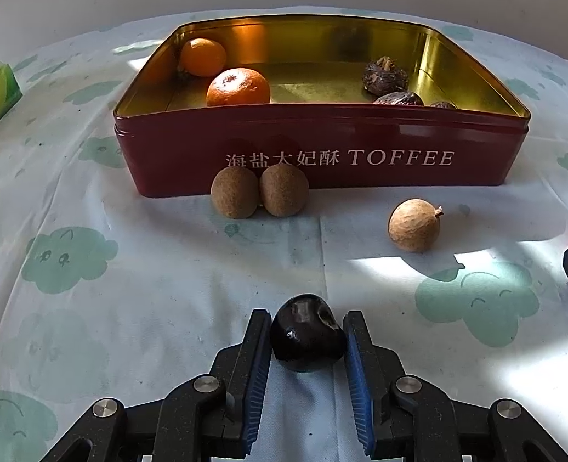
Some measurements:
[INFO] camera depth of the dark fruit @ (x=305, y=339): 0.106m
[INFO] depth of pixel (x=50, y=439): 0.093m
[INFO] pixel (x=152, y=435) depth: 0.064m
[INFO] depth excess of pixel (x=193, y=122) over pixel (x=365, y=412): 0.076m
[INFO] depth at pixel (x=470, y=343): 0.121m
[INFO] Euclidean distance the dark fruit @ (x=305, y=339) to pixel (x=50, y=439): 0.116m
